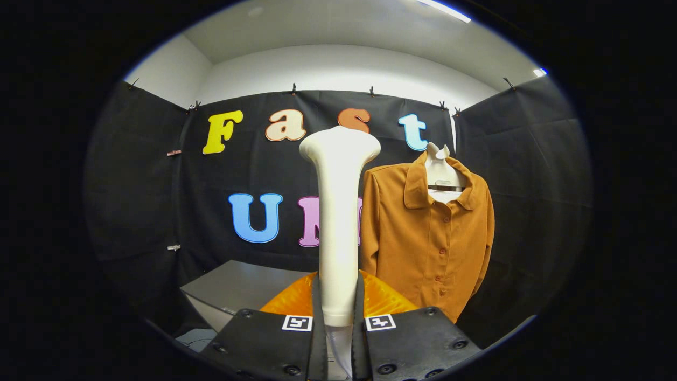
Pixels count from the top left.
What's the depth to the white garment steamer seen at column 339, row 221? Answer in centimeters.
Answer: It's about 13 cm away.
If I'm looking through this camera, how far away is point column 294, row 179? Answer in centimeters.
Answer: I'd say 94 cm.
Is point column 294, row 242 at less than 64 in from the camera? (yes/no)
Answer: yes
